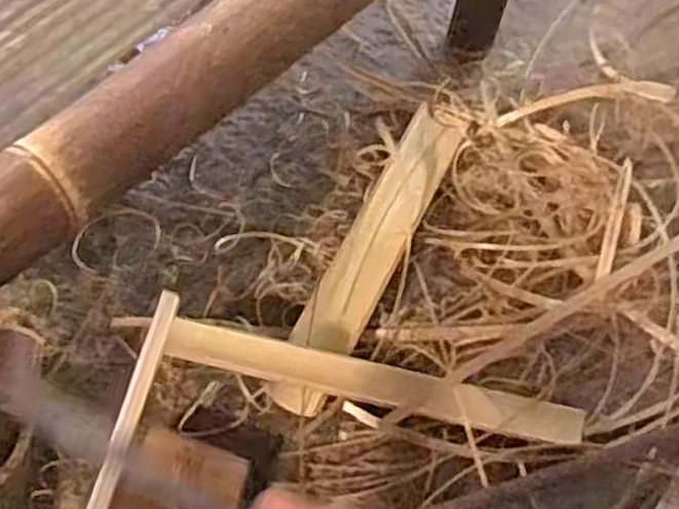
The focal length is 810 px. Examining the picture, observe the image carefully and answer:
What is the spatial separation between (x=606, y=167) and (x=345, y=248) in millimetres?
335

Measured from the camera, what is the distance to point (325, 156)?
1061 mm

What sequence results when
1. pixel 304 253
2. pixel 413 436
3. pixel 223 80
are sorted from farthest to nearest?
pixel 304 253, pixel 413 436, pixel 223 80

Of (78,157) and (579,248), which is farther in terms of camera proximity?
(579,248)

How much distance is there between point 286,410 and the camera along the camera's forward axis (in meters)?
0.86

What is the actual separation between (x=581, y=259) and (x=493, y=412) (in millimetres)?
225

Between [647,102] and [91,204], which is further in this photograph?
[647,102]

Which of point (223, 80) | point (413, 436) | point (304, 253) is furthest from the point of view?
point (304, 253)

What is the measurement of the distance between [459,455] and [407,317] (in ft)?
0.54

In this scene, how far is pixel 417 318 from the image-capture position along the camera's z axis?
0.92m

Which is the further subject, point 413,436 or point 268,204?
point 268,204

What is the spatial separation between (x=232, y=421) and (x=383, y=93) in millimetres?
506

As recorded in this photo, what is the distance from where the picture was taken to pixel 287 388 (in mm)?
859

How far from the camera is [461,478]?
2.725ft

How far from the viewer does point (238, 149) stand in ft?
3.50

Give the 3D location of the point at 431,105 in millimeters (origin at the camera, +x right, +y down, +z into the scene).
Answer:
(118, -194, 1085)

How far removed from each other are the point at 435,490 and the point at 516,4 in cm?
74.2

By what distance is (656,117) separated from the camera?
3.474 ft

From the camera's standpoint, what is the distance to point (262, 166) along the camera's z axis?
3.462 ft

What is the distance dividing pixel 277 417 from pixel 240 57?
385 mm

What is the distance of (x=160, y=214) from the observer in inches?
39.41

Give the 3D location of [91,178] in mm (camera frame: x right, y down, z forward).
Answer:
(-190, -58, 612)

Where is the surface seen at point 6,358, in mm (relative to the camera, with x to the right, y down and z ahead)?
(-360, 112, 850)
